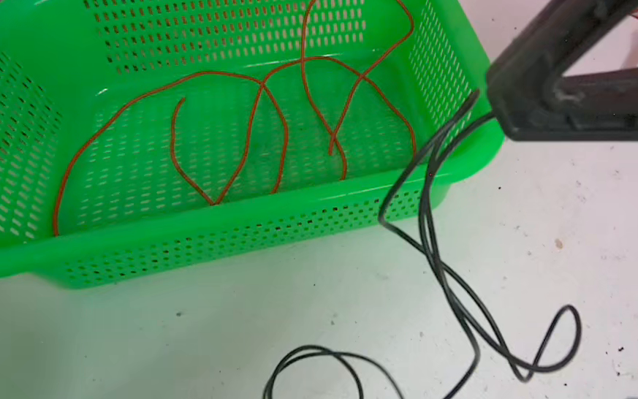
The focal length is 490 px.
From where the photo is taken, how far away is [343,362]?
1.116ft

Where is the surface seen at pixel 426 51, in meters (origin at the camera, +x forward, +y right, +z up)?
(0.435, 0.102, 0.129)

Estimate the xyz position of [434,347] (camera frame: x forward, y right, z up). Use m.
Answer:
(0.338, 0.082, -0.095)

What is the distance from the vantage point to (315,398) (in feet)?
1.09

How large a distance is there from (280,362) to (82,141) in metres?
0.26

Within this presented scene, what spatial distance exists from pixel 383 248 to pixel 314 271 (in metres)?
0.06

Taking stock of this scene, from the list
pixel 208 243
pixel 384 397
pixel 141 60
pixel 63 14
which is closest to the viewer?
pixel 384 397

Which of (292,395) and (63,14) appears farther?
(63,14)

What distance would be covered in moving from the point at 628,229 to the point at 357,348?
23.6 centimetres

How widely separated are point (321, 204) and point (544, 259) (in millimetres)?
186

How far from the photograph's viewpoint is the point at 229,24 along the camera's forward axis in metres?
0.48

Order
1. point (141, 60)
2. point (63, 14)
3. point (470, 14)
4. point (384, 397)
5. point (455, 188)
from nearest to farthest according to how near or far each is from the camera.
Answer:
point (384, 397) → point (455, 188) → point (63, 14) → point (141, 60) → point (470, 14)

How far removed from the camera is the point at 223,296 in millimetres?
380

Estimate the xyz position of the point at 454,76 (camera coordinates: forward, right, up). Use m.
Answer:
(0.380, 0.112, 0.094)

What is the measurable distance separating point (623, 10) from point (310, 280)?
0.31m

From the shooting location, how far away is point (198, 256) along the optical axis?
0.37m

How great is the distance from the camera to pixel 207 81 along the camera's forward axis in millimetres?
499

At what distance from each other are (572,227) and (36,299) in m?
0.40

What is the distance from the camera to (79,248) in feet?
0.98

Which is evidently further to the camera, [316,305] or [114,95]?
[114,95]

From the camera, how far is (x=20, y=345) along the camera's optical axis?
0.38 metres

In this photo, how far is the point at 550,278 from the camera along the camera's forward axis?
1.156ft

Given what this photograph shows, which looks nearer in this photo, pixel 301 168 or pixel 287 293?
pixel 287 293
